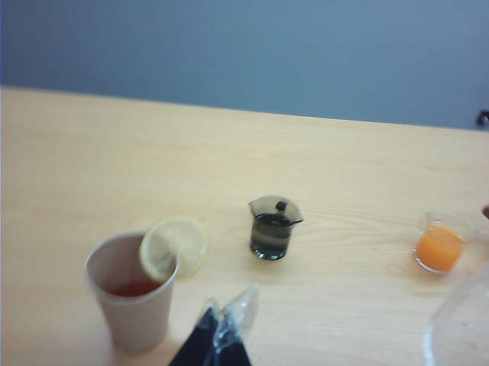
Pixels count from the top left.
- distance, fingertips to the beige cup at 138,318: 21.8 centimetres.
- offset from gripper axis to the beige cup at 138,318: 8.3 centimetres left, 15.4 centimetres down.
